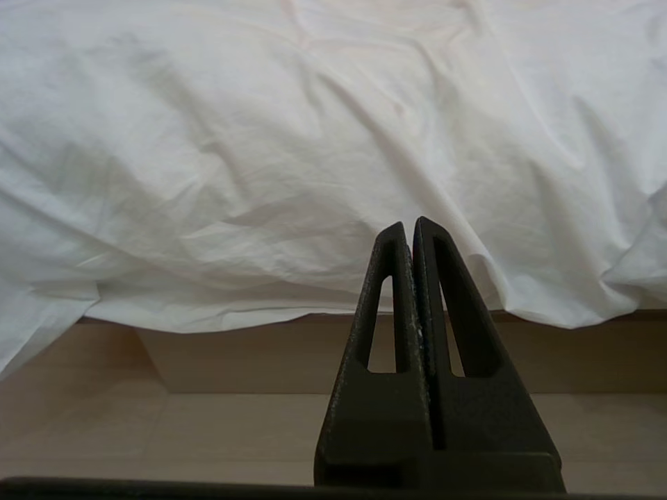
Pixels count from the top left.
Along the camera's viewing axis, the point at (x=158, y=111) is 47.8 centimeters out.
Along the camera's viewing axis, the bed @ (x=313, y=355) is 79.4 centimeters out.
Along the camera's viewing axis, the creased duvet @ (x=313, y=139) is 43.7 centimeters out.
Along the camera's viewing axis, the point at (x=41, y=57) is 48.3 centimeters out.
